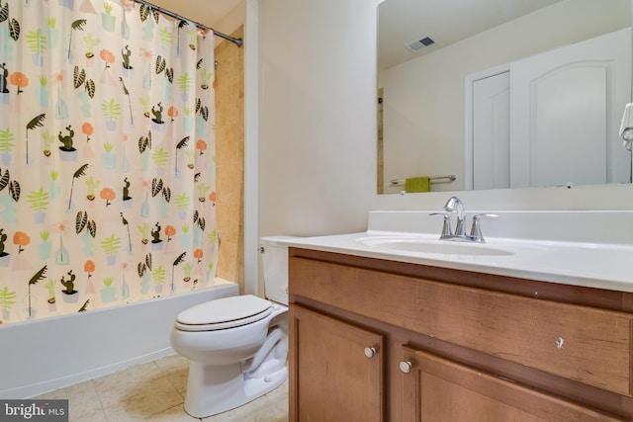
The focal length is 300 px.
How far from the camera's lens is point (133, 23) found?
1.69 m

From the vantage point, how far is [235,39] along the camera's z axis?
2139 millimetres

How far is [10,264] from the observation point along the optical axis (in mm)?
1361

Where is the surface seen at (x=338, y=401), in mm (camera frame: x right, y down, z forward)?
(63, 541, 837)

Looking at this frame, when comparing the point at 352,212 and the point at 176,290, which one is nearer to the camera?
the point at 352,212

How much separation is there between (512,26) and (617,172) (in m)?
0.59

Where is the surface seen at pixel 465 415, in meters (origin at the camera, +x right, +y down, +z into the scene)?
(0.29, 0.40, 0.58)

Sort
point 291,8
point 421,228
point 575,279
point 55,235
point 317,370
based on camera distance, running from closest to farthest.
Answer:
point 575,279 < point 317,370 < point 421,228 < point 55,235 < point 291,8

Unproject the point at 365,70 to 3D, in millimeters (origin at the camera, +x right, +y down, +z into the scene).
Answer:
(236, -676, 1420)

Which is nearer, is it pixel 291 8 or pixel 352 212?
pixel 352 212

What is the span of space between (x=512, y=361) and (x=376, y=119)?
1.12 meters

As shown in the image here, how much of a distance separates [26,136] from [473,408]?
6.58ft

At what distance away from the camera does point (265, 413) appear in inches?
50.3

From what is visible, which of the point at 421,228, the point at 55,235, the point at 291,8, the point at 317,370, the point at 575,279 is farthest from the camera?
the point at 291,8

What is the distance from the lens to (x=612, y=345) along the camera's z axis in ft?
1.41

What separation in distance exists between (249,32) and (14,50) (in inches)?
49.6

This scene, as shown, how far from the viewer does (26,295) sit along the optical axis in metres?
1.40

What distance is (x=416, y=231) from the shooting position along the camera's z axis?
3.85 ft

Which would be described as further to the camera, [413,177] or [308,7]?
[308,7]

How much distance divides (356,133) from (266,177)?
770mm

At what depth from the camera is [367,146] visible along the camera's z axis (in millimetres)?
1432

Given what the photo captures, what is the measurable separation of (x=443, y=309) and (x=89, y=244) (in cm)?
173

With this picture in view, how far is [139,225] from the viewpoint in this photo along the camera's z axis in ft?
5.65
